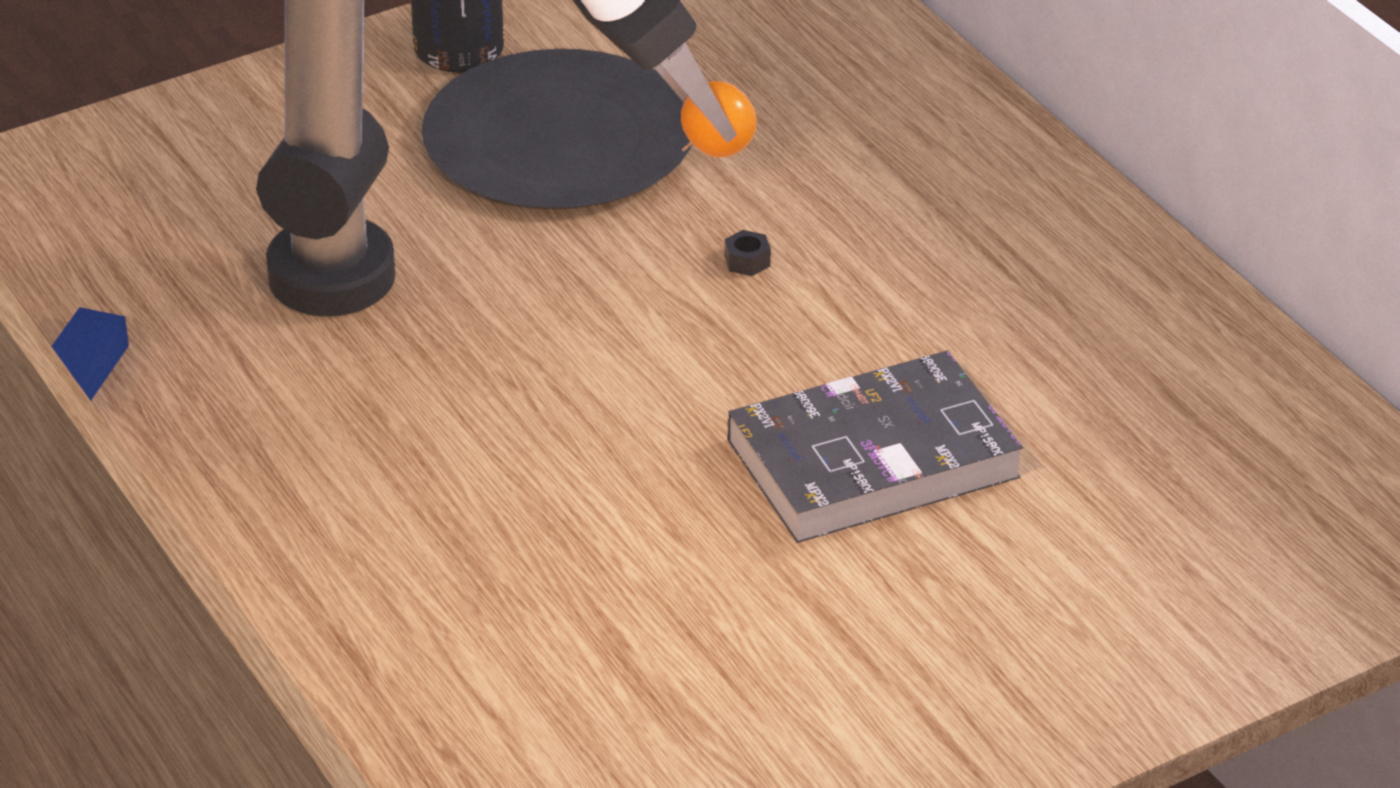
Less than 200cm from the camera: is that where the book located at (873, 445) is?
No.
Find the distance between the plate located at (556, 128) and the camera. Use cm. Round it. Answer in a sentence.
It's 333cm away.
What is the distance between the camera and the nut located at (747, 252)? Use cm. Round it. Tell me briefly.
About 315cm from the camera.
Distance from camera to the point at (212, 11) minus distance to the point at (811, 650): what is it? Use cm. Round it. Answer in a sentence.
My estimate is 179cm.
Work out which of the point at (374, 786) and the point at (629, 186) is closer to the camera. Answer in a sentence.
I'd say the point at (374, 786).
